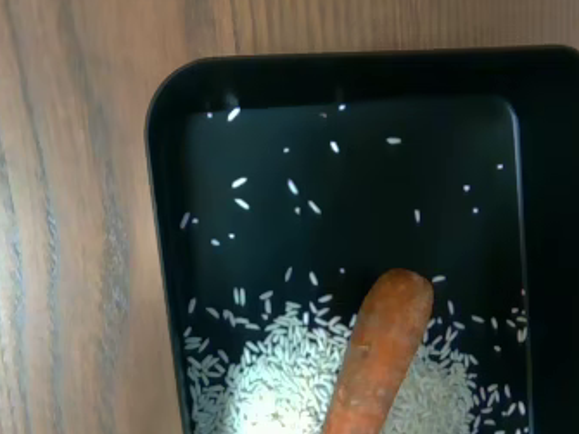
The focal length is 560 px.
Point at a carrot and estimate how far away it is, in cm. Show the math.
Location: (396, 310)
Edge pixels: (330, 407), (381, 425)
Span in pixels = sqrt((381 - 330)^2 + (425 - 407)^2) = 54 px
True span ≈ 2.1 cm
Depth = focal length * true span / span in pixels = 560 * 2.1 / 54 = 21.8 cm
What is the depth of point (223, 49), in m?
0.227
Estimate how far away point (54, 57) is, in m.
0.210
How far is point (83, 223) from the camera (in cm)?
21.8
